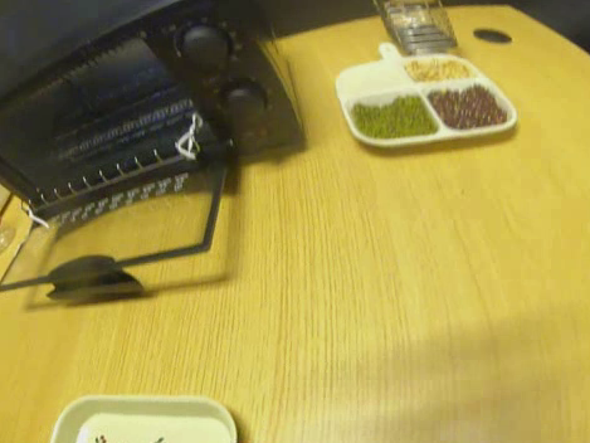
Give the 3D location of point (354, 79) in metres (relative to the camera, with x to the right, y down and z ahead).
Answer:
(0.079, -0.175, 0.423)

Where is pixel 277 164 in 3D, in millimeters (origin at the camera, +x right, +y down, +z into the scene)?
(-14, -62, 391)

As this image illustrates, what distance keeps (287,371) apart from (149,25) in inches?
11.57

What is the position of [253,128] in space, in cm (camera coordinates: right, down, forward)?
(-3.2, -9.4, 35.9)

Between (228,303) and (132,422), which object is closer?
(132,422)

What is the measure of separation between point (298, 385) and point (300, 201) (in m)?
0.17

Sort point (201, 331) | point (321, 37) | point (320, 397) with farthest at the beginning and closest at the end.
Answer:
point (321, 37), point (201, 331), point (320, 397)

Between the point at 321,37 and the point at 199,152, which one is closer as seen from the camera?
the point at 199,152

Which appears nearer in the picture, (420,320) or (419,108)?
(420,320)

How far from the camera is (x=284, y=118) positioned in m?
0.35

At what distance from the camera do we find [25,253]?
349mm

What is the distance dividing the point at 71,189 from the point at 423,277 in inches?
13.38

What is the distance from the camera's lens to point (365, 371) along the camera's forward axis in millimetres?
226

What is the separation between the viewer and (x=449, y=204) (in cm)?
29.5

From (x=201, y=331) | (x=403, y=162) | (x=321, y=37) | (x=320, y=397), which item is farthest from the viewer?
(x=321, y=37)

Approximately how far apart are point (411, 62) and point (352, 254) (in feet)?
0.91

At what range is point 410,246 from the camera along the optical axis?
0.28m

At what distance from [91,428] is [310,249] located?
221 mm

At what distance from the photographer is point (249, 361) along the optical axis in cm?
25.0

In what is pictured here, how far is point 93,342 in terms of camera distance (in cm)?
29.5

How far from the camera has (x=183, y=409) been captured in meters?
0.22

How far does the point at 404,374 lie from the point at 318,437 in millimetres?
64

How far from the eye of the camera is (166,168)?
351mm
